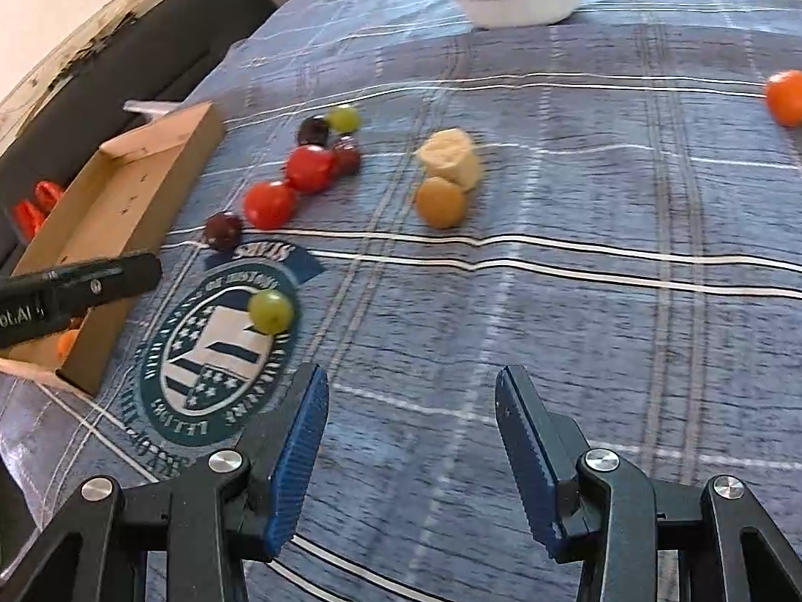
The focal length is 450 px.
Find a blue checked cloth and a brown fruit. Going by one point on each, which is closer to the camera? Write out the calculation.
Blue checked cloth: at (730, 291), depth ≈ 15.4 cm
Brown fruit: at (441, 202), depth ≈ 22.4 cm
Comparison: 15.4 < 22.4
Closer to the camera: blue checked cloth
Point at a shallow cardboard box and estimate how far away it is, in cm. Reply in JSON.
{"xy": [121, 206], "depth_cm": 40.5}
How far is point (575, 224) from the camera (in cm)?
20.5
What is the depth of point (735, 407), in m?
0.127
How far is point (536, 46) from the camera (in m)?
0.319
